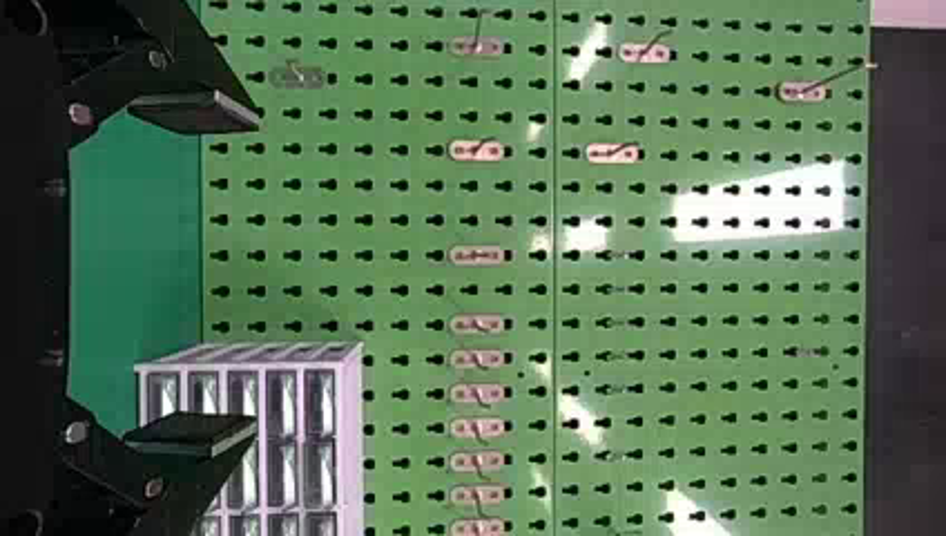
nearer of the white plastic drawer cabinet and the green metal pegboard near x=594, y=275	white plastic drawer cabinet
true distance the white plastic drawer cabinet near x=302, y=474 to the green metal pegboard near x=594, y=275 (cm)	45.6
